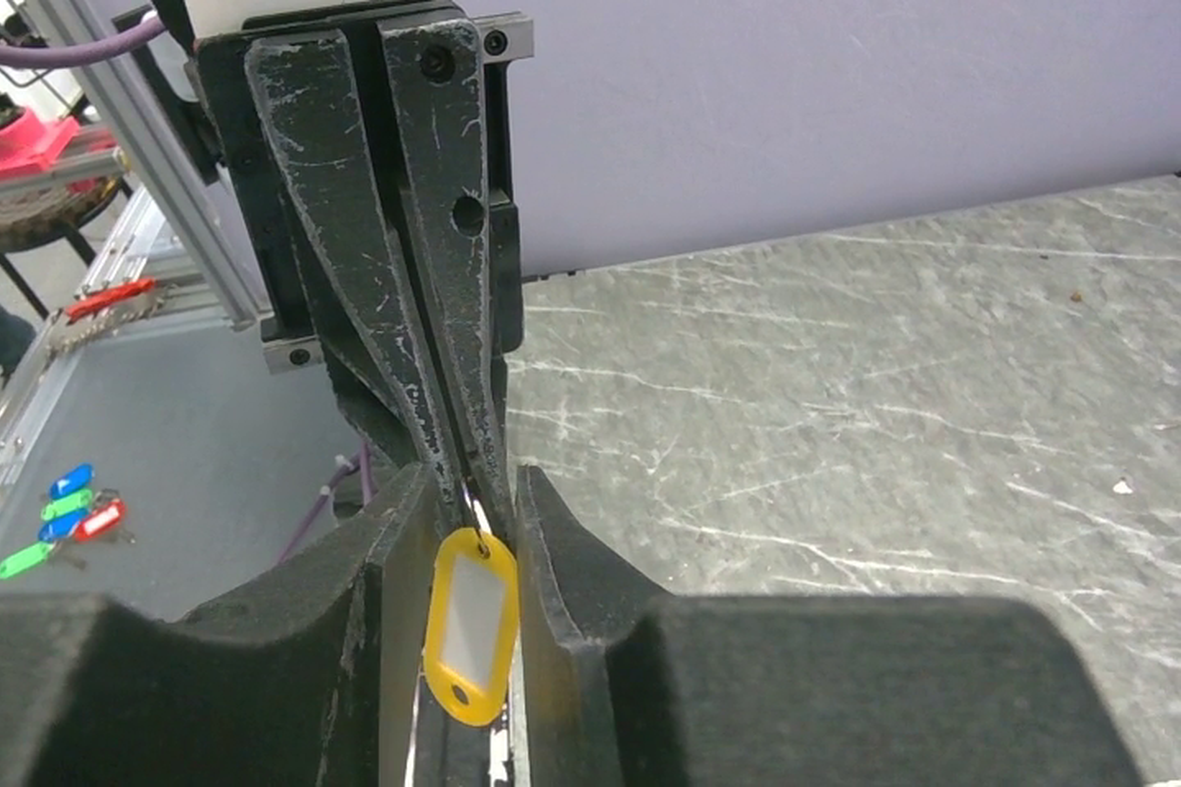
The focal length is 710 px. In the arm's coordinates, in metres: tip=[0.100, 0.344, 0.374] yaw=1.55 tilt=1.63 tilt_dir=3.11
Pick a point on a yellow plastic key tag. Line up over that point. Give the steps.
Yellow plastic key tag: pixel (473, 610)
Spot straight below the gripper: (479, 501)
Offset right in the image ≈ -0.005 m
Offset up in the image ≈ -0.018 m
Image right, in the arm's axes = (cos(yaw), sin(yaw)) = (cos(1.55), sin(1.55)) = (0.021, 1.000)
Image up, in the arm's axes = (-sin(yaw), cos(yaw)) = (-1.000, 0.021)
Move = offset right × image right + offset up × image up = -0.005 × (0.021, 1.000) + (-0.018) × (-1.000, 0.021) = (0.018, -0.005) m
Goal = tip + move = (0.100, 0.344) + (0.018, -0.005) = (0.118, 0.339) m
Distance to move = √(0.018² + (-0.005)²) = 0.019 m
Lined up before the move (within 0.02 m)? 0.019 < 0.02, so yes
